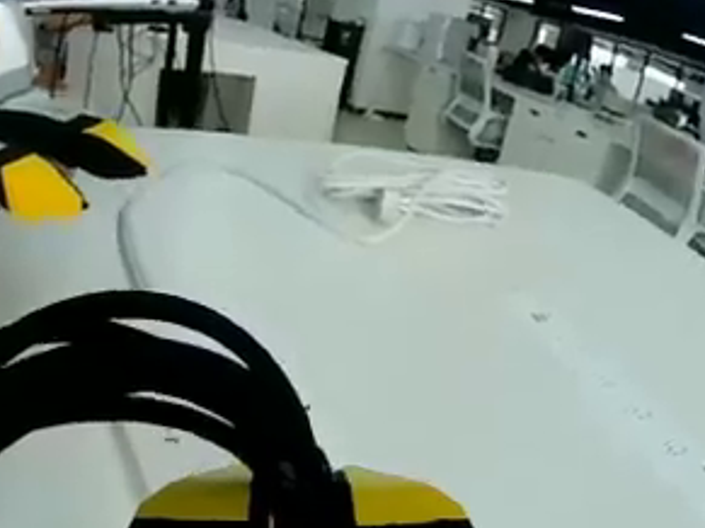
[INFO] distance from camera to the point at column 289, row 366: 30.5 centimetres
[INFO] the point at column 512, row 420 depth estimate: 30.5 centimetres
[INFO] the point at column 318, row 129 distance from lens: 230.6 centimetres
